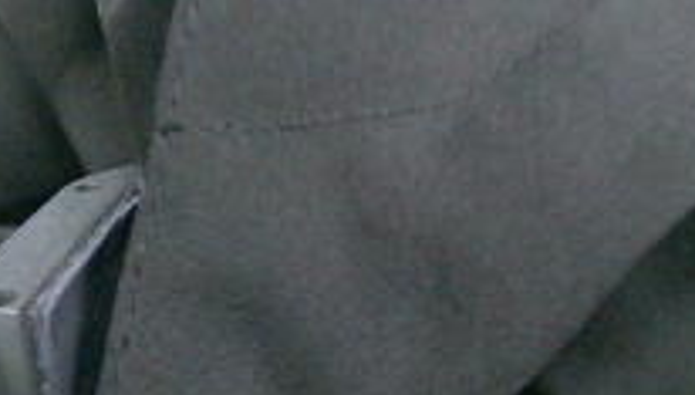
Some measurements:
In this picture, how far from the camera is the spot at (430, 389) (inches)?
2.8 inches.

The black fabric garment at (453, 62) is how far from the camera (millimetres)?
67 millimetres.

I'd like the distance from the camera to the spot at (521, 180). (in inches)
2.6 inches.

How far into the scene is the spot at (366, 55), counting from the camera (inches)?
2.7 inches.

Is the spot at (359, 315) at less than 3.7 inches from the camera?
Yes.

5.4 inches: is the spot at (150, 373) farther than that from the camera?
No.

